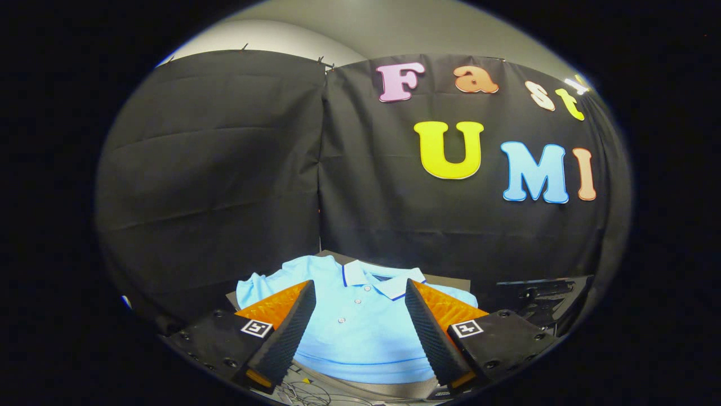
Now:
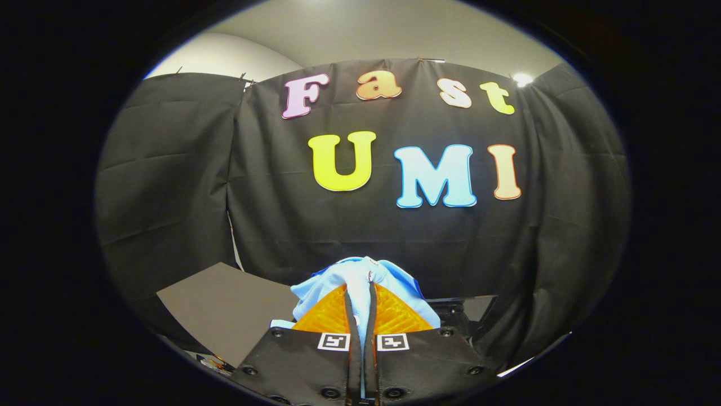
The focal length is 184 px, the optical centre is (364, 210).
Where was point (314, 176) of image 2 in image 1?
[420, 161]
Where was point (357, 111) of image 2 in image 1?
[459, 102]
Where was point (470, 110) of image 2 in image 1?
[555, 113]
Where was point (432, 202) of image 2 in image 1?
[535, 196]
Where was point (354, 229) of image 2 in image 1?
[460, 220]
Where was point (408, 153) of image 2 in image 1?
[513, 147]
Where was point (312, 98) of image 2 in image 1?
[411, 84]
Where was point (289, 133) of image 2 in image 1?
[391, 116]
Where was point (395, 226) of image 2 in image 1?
[498, 219]
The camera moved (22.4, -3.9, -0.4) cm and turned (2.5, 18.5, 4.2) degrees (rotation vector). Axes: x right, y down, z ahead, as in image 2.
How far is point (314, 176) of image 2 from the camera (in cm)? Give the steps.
Same point in image 1: (420, 161)
Lens distortion: too large to triangulate
Depth by eye ≈ 86.2 cm
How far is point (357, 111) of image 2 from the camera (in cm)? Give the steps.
Same point in image 1: (459, 102)
Lens distortion: too large to triangulate
Depth by eye ≈ 79.2 cm
